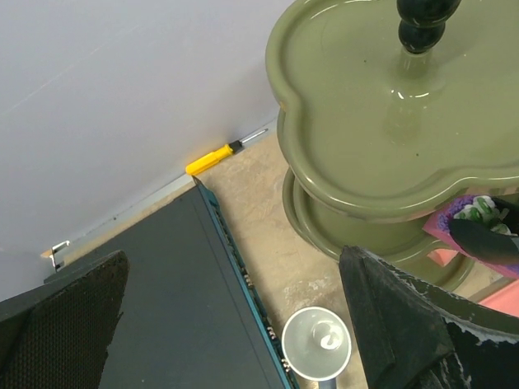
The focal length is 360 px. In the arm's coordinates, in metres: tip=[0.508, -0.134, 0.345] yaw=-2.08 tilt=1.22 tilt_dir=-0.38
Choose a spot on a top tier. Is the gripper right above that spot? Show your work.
Top tier: pixel (413, 129)
Spot straight below the gripper: (283, 277)
Offset right in the picture ≈ 0.085 m
Offset up in the picture ≈ 0.086 m
Picture right, in the arm's axes = (cos(yaw), sin(yaw)) = (cos(-2.08), sin(-2.08)) = (-0.487, -0.873)
Picture up, in the arm's axes = (-sin(yaw), cos(yaw)) = (0.873, -0.487)
Move = offset right × picture right + offset up × picture up = 0.085 × (-0.487, -0.873) + 0.086 × (0.873, -0.487) = (0.034, -0.116) m
Target = tip + move = (0.508, -0.134) + (0.034, -0.116) = (0.542, -0.250) m
Length of the move = √(0.034² + (-0.116)²) = 0.121 m
Lined up (within 0.02 m)? 0.121 ≥ 0.02, so no
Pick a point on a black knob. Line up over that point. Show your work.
Black knob: pixel (426, 9)
Spot straight below the gripper: (283, 277)
Offset right in the picture ≈ 0.091 m
Offset up in the picture ≈ 0.112 m
Picture right, in the arm's axes = (cos(yaw), sin(yaw)) = (cos(-2.08), sin(-2.08)) = (-0.487, -0.873)
Picture up, in the arm's axes = (-sin(yaw), cos(yaw)) = (0.873, -0.487)
Move = offset right × picture right + offset up × picture up = 0.091 × (-0.487, -0.873) + 0.112 × (0.873, -0.487) = (0.053, -0.134) m
Target = tip + move = (0.508, -0.134) + (0.053, -0.134) = (0.561, -0.268) m
Length of the move = √(0.053² + (-0.134)²) = 0.144 m
Lined up before moving (within 0.02 m)? 0.144 ≥ 0.02, so no
